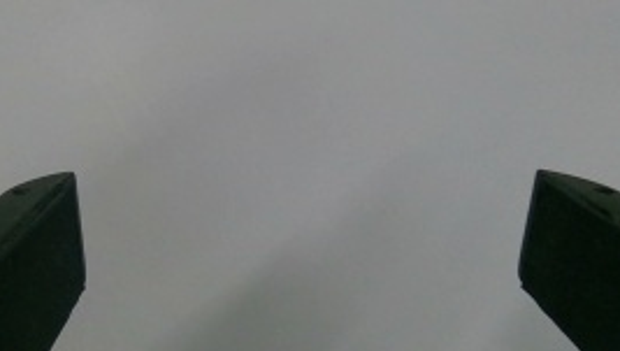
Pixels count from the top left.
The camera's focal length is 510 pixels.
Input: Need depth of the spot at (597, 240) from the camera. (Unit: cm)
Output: 8.3 cm
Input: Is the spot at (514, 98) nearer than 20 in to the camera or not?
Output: Yes
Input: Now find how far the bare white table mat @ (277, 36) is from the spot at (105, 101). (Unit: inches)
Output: 2.9 in
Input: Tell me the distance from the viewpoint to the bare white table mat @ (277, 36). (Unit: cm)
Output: 20.2 cm
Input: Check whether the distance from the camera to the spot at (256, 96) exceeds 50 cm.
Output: No
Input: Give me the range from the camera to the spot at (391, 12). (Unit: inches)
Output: 8.3 in
